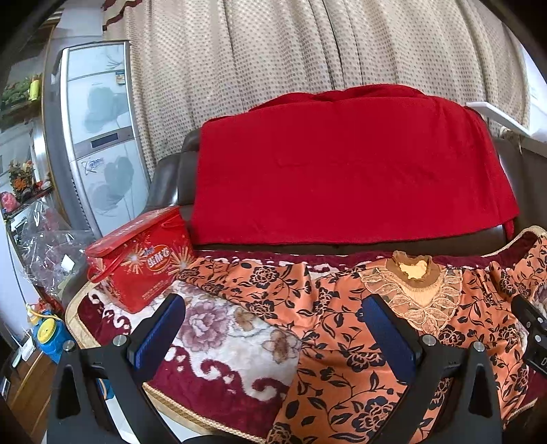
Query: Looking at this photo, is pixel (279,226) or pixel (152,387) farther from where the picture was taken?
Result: pixel (279,226)
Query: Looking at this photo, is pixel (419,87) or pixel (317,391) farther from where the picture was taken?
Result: pixel (419,87)
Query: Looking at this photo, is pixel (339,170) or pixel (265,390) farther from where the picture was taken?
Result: pixel (339,170)
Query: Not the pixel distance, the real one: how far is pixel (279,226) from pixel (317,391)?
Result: approx. 49.1cm
